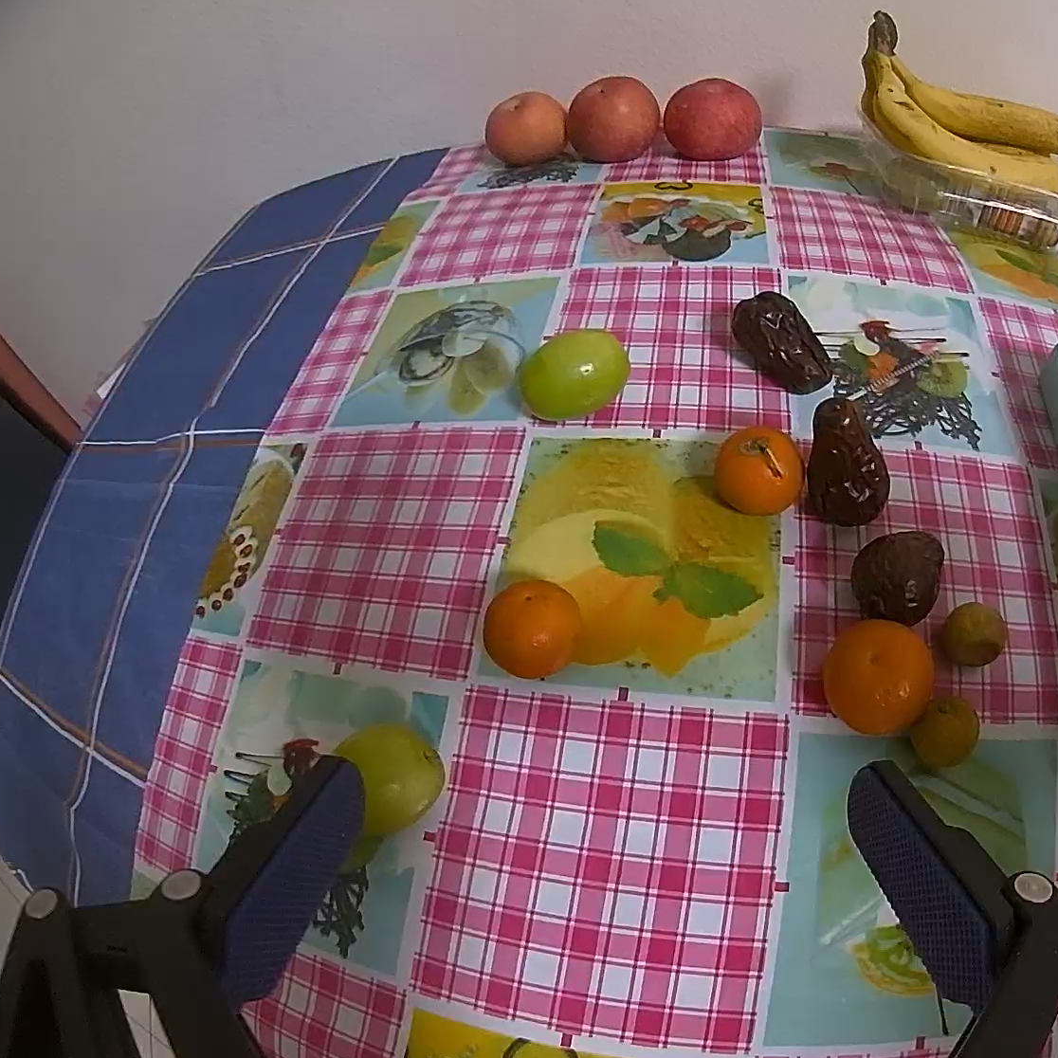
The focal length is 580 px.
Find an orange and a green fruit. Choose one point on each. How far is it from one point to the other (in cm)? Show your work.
Orange: at (878, 668), depth ≈ 16.8 cm
Green fruit: at (578, 369), depth ≈ 23.4 cm
Gap in the image plane ≈ 15.3 cm
Depth gap = 23.4 − 16.8 = 6.6 cm
Straight-line distance = √(gap in the image plane² + depth gap²) = √(15.3² + 6.6²) = 16.7 cm
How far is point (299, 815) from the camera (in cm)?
7.9
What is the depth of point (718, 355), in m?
0.268
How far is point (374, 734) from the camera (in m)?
0.183
